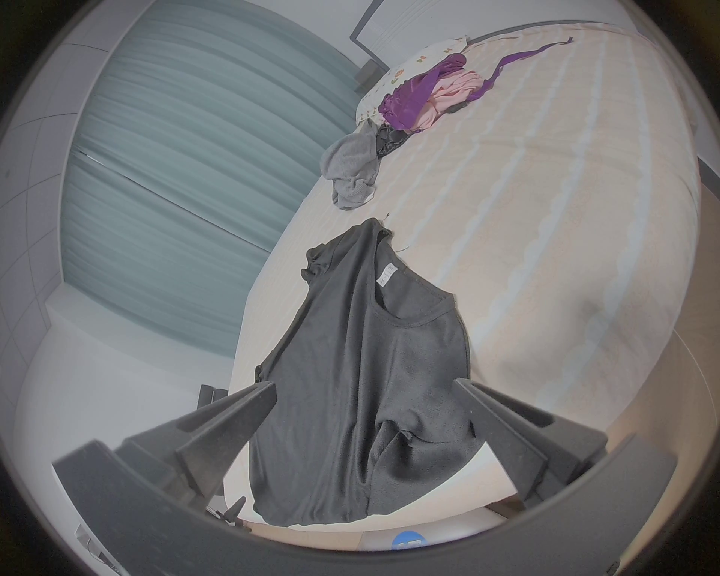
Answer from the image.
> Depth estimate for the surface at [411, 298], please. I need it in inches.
~8.7 in
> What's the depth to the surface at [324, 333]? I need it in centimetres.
~32.7 cm
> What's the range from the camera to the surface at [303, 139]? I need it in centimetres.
~121.7 cm
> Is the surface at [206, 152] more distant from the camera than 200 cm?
no
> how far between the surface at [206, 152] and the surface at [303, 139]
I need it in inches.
~29.6 in
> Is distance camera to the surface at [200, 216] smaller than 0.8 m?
no
